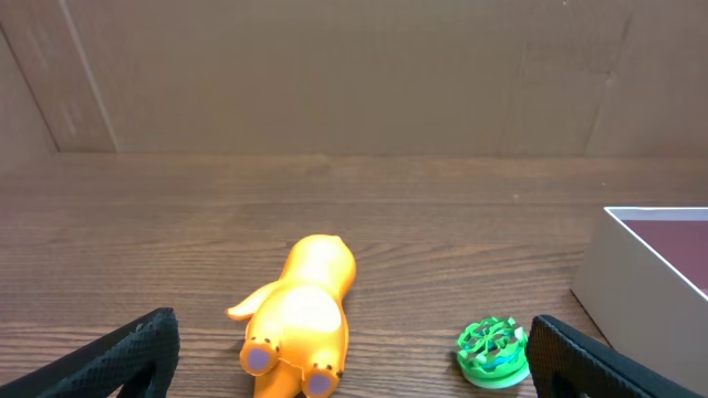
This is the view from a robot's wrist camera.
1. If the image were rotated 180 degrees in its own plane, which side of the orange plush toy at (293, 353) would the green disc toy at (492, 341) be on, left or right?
left
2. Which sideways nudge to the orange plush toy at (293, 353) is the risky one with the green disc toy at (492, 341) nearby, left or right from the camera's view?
right
